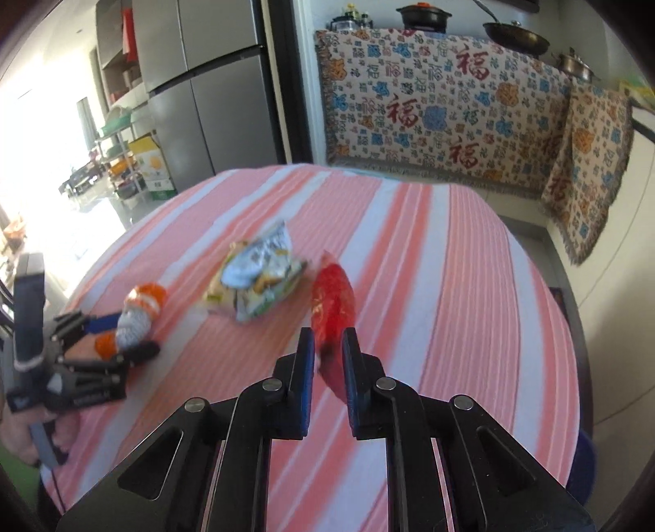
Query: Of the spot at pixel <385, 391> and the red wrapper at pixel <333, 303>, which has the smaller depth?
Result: the spot at pixel <385, 391>
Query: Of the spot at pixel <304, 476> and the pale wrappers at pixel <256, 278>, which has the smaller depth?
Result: the spot at pixel <304, 476>
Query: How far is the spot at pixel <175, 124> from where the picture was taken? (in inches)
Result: 40.4 in
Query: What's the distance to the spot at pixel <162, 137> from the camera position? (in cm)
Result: 112.0 cm
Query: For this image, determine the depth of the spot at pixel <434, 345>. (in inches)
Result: 6.5 in
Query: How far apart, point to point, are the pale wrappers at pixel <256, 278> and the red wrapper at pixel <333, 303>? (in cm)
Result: 8.0 cm
